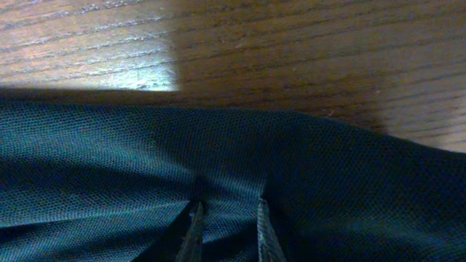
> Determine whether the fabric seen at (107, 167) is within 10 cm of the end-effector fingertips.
Yes.
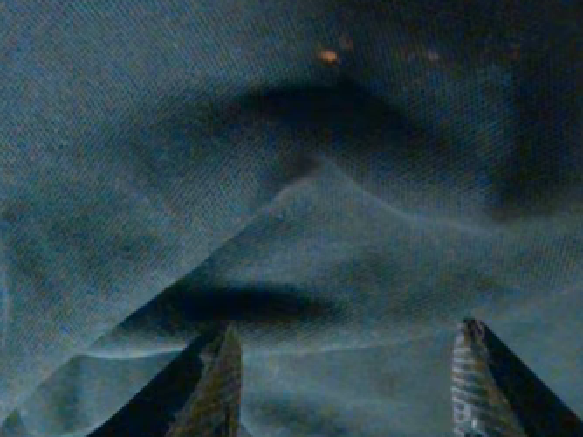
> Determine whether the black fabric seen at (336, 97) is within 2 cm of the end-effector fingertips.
No.
